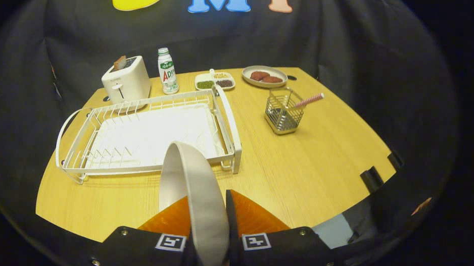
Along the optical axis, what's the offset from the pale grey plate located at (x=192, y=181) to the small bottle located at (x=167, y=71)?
approx. 38.8 centimetres
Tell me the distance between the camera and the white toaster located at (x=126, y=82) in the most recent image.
approx. 39.8 centimetres
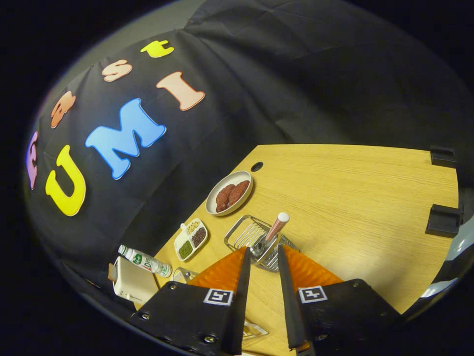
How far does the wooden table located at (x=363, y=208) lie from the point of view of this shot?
approx. 21.2 centimetres
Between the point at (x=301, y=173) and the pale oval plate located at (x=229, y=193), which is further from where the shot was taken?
the pale oval plate located at (x=229, y=193)
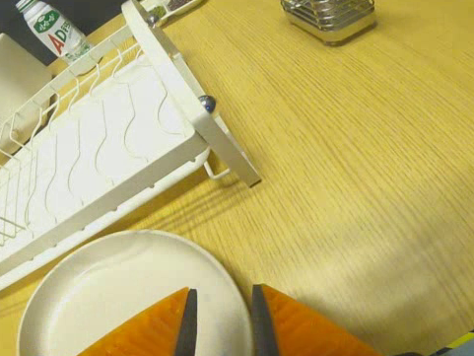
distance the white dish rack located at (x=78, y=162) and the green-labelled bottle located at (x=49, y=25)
approx. 27.1 centimetres
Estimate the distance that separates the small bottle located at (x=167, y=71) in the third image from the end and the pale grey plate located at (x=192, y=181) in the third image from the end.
approx. 51.9 centimetres
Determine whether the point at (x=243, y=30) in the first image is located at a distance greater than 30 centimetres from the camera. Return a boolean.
true
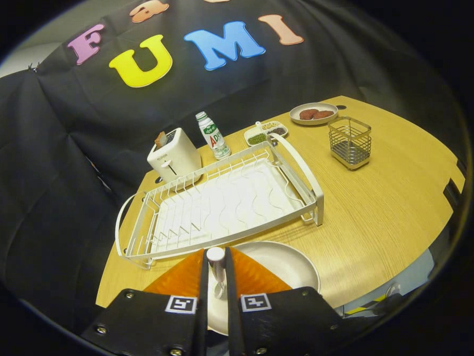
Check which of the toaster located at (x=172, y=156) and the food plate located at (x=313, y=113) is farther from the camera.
the food plate
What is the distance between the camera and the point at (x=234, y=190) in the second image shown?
approx. 51.0 centimetres
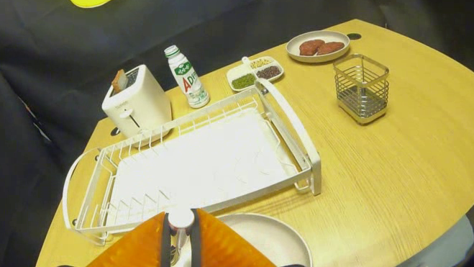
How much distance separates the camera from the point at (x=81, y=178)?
approx. 55.4 centimetres
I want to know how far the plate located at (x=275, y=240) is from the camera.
approx. 26.8 centimetres
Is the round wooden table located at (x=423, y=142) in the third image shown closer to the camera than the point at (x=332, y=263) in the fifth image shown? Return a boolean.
true
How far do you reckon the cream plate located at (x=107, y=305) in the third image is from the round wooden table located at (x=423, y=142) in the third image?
approx. 25.8 centimetres
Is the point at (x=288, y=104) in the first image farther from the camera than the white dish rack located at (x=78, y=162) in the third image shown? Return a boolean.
true
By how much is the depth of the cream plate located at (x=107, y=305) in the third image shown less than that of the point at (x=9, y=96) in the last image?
40.9 centimetres
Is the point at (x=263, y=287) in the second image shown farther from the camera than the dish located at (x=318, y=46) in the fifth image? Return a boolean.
false
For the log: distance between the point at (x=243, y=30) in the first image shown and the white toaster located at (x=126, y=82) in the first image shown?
approx. 69.1 centimetres
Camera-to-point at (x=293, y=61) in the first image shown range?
approx. 96.0 centimetres
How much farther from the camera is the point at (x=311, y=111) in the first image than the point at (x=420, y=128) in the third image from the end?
29.9 centimetres
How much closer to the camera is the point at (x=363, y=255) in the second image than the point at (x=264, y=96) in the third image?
11.8 centimetres
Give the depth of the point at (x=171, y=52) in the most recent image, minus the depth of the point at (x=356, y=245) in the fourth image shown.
33.2 centimetres
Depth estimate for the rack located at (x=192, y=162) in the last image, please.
approx. 45.5 centimetres
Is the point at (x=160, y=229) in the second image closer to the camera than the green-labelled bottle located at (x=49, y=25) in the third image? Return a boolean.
false
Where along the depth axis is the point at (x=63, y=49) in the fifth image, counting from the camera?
approx. 66.1 centimetres
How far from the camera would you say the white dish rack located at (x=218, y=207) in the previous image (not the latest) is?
approx. 41.1 centimetres
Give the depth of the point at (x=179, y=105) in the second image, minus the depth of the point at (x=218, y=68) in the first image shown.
-16.3 centimetres
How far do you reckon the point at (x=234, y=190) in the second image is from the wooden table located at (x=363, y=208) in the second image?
approx. 37.5 centimetres
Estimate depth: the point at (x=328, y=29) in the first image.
approx. 73.3 centimetres
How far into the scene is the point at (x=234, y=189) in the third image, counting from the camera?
approx. 23.2 centimetres
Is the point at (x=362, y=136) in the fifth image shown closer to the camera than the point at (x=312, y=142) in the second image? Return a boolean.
true
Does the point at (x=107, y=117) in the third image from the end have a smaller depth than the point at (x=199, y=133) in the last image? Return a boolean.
true
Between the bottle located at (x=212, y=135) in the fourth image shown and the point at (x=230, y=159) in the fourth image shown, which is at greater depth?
the bottle located at (x=212, y=135) in the fourth image shown
